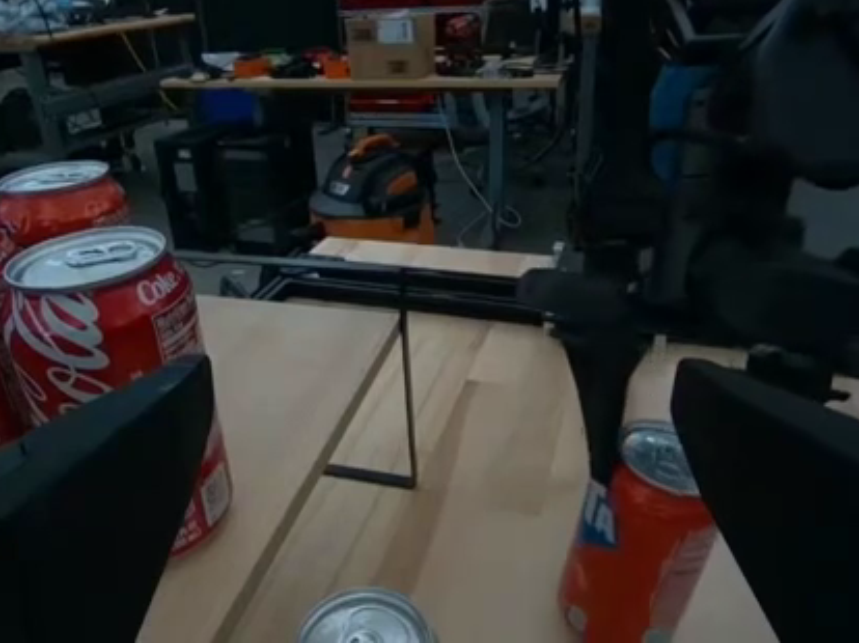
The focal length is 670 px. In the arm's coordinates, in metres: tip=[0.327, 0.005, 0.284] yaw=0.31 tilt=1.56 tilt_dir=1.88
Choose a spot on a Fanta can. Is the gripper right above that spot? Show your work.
Fanta can: at (631, 550)
Spot straight below the gripper: below the image
Gap right in the image ≈ 0.108 m
Gap up in the image ≈ 0.172 m
Image right, in the arm's axes = (cos(yaw), sin(yaw)) = (cos(0.31), sin(0.31)) = (0.952, 0.305)
Image up, in the arm's axes = (-sin(yaw), cos(yaw)) = (-0.305, 0.952)
Move = gap right × image right + gap up × image up = 0.108 × (0.952, 0.305) + 0.172 × (-0.305, 0.952) = (0.050, 0.197) m
Goal = tip + move = (0.327, 0.005) + (0.050, 0.197) = (0.377, 0.202) m
Length of the move = √(0.050² + 0.197²) = 0.203 m
Lined up (within 0.02 m)? 0.203 ≥ 0.02, so no
